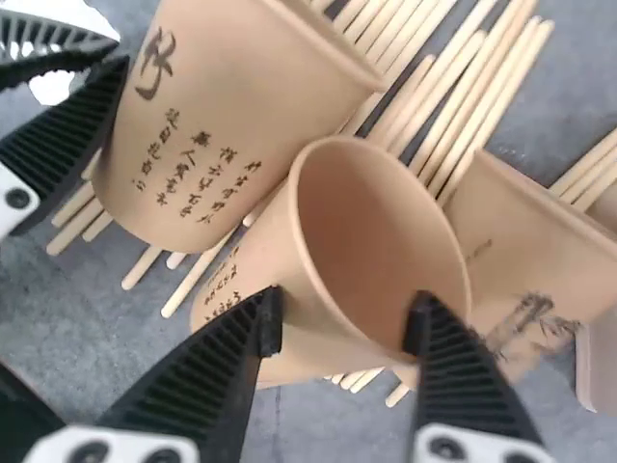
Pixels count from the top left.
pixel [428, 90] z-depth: 0.18 metres.
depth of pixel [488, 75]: 0.18 metres.
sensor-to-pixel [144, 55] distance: 0.13 metres.
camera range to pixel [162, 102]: 0.12 metres.
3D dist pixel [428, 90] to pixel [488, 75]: 0.03 metres.
